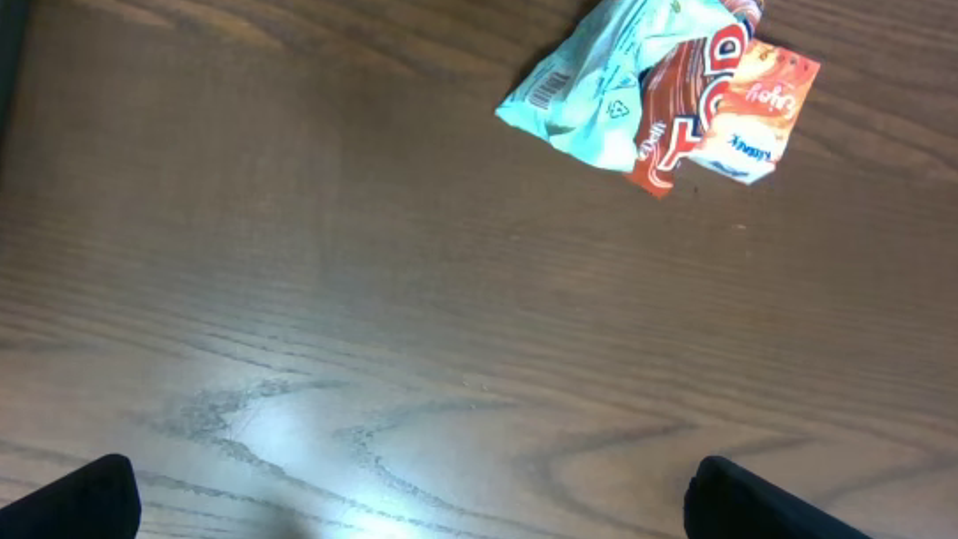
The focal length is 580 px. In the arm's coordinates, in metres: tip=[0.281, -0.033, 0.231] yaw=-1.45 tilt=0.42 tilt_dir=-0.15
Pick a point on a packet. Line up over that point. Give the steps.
Packet: at (743, 145)
Where the gripper would land: (359, 321)
Gap right in the image ≈ 0.209 m
Gap up in the image ≈ 0.103 m
Image right, in the arm's axes = (cos(yaw), sin(yaw)) = (cos(-1.45), sin(-1.45)) = (0.121, -0.993)
Image up, in the arm's axes = (-sin(yaw), cos(yaw)) = (0.993, 0.121)
Move = gap right × image right + gap up × image up = 0.209 × (0.121, -0.993) + 0.103 × (0.993, 0.121) = (0.128, -0.195) m
Target = tip + move = (0.281, -0.033) + (0.128, -0.195) = (0.409, -0.228) m
Length of the move = √(0.128² + (-0.195)²) = 0.233 m
Lined up already (within 0.02 m)? 0.233 ≥ 0.02, so no
